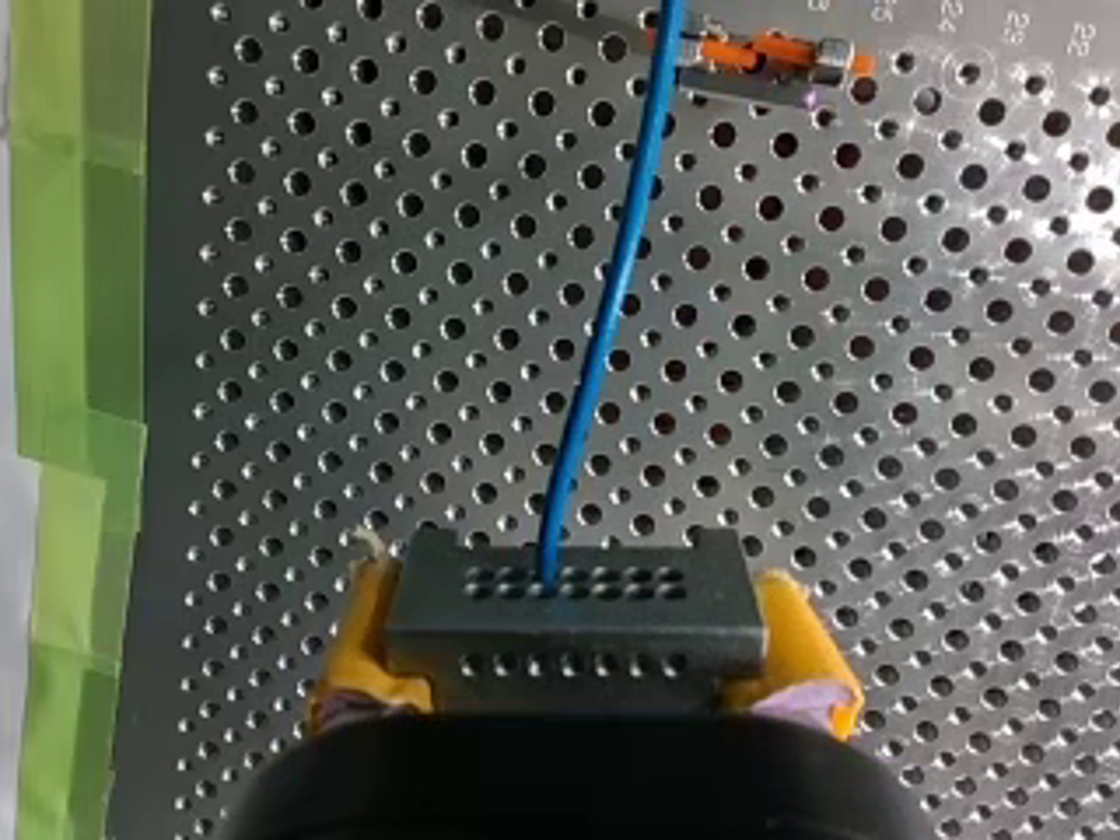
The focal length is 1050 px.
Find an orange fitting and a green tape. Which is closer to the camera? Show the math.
Orange fitting: at (750, 61), depth ≈ 18.6 cm
Green tape: at (78, 264), depth ≈ 38.3 cm
Comparison: 18.6 < 38.3
Closer to the camera: orange fitting
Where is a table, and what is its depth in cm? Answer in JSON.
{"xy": [1041, 439], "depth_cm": 36.1}
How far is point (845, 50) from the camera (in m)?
0.182
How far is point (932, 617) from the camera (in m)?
0.388
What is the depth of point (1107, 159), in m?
0.330
